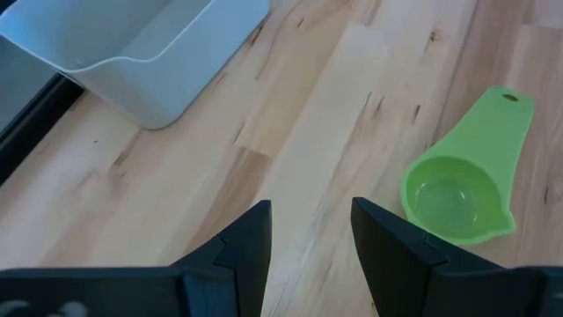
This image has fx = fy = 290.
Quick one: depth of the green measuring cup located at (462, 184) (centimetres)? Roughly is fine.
Approximately 17 cm

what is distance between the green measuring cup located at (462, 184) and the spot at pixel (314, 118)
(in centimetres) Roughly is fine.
Approximately 11 cm

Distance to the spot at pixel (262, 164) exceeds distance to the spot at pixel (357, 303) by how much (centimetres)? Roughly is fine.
Approximately 5 cm

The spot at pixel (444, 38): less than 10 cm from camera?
No

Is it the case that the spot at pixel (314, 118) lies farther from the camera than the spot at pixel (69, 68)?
No

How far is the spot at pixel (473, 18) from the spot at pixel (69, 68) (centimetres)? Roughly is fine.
Approximately 36 cm

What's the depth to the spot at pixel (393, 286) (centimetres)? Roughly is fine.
Approximately 7 cm

